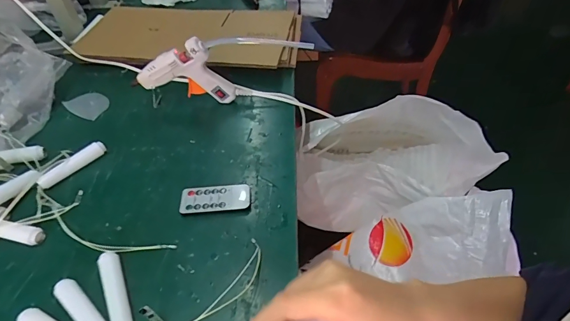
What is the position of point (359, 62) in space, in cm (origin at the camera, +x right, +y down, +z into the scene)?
(29.1, -38.1, 141.9)

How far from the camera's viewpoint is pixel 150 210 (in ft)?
1.49

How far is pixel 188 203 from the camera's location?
0.45m

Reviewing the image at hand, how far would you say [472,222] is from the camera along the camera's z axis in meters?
0.56

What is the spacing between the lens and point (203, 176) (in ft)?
1.59

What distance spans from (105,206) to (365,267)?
46.3 centimetres

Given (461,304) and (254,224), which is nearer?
(461,304)

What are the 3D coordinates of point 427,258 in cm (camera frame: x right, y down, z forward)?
(24.4, 16.7, 61.3)

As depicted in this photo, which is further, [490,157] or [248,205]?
[490,157]

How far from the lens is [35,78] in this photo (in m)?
0.58

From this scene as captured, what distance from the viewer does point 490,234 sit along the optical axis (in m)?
0.54

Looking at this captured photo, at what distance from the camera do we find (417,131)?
0.89 metres

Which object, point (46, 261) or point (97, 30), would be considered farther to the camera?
point (97, 30)

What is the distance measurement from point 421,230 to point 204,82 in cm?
43.8

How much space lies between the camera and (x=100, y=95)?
626 mm

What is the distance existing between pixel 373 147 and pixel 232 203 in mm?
665

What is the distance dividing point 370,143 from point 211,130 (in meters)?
0.56

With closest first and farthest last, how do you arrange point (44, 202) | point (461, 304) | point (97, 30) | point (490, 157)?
point (461, 304)
point (44, 202)
point (490, 157)
point (97, 30)

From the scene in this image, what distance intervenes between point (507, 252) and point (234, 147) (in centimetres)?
42.9

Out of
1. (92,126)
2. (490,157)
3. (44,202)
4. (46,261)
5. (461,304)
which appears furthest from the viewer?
(490,157)

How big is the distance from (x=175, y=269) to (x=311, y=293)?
216 mm

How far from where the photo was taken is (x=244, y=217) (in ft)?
1.42

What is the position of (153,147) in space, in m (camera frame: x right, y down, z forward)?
(-0.190, -0.018, 0.533)
